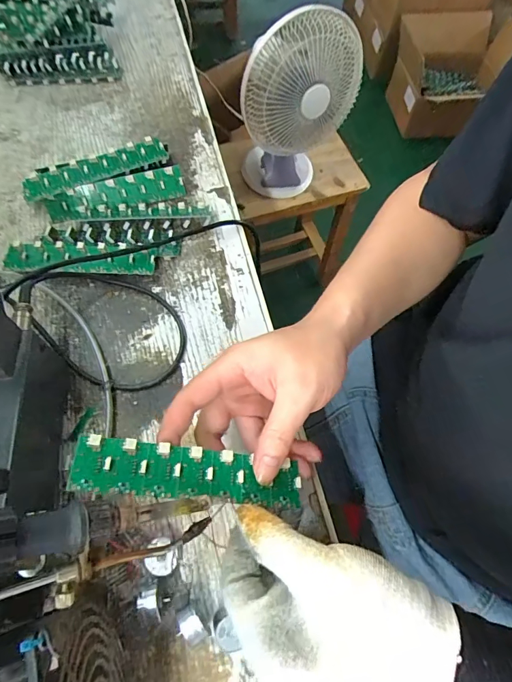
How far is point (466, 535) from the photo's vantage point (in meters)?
0.353

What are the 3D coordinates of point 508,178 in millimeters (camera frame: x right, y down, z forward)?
(183, -118, 293)

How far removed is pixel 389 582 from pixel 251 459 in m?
0.102

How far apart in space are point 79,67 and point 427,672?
2.115 ft

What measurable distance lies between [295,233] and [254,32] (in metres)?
1.022

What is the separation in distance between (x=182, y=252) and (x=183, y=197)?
7.1 centimetres

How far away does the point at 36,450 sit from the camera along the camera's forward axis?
1.014 ft

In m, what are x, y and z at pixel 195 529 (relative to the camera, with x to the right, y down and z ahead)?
(-0.033, 0.103, 0.220)

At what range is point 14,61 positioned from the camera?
0.483 m

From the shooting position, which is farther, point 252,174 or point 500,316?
point 252,174

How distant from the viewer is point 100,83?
19.38 inches

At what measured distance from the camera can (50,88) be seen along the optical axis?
19.21 inches

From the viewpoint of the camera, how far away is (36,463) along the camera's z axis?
1.003ft

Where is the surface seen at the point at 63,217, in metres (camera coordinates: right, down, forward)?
(-0.195, -0.125, 0.409)

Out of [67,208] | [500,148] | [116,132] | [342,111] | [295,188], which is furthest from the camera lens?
[295,188]

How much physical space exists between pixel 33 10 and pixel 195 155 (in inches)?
11.05

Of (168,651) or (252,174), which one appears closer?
(168,651)

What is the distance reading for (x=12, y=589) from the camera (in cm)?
16.8

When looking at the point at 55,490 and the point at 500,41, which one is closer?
the point at 55,490

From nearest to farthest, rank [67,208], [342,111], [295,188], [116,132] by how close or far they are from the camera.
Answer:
1. [67,208]
2. [116,132]
3. [342,111]
4. [295,188]

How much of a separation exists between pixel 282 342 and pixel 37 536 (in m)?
0.166

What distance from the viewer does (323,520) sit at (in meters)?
0.300

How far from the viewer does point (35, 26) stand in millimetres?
478
